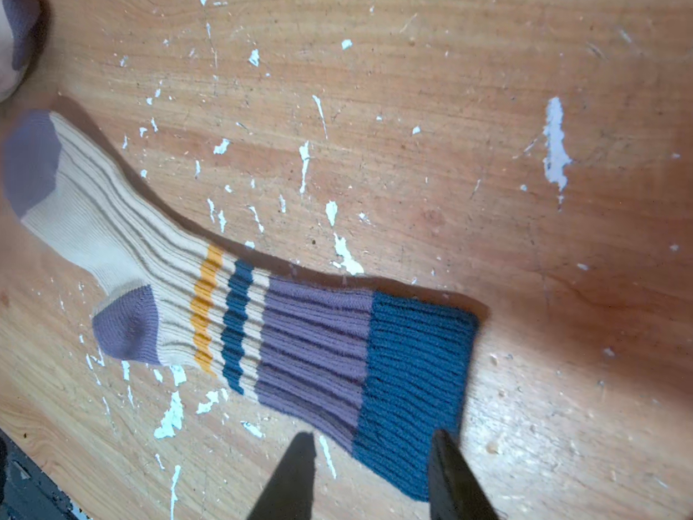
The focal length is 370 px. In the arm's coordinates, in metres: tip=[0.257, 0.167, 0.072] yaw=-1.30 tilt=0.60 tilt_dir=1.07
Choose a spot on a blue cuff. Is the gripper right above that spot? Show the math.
Blue cuff: pixel (411, 370)
Where the gripper would land: (434, 377)
Offset right in the picture ≈ -0.010 m
Offset up in the picture ≈ -0.001 m
Picture right, in the arm's axes = (cos(yaw), sin(yaw)) = (cos(-1.30), sin(-1.30)) = (0.267, -0.964)
Picture up, in the arm's axes = (-sin(yaw), cos(yaw)) = (0.964, 0.267)
Move = offset right × picture right + offset up × picture up = -0.010 × (0.267, -0.964) + (-0.001) × (0.964, 0.267) = (-0.004, 0.009) m
Goal = tip + move = (0.257, 0.167) + (-0.004, 0.009) = (0.253, 0.176) m
Length of the move = √((-0.004)² + 0.009²) = 0.010 m
Lined up (within 0.02 m)? 0.010 < 0.02, so yes
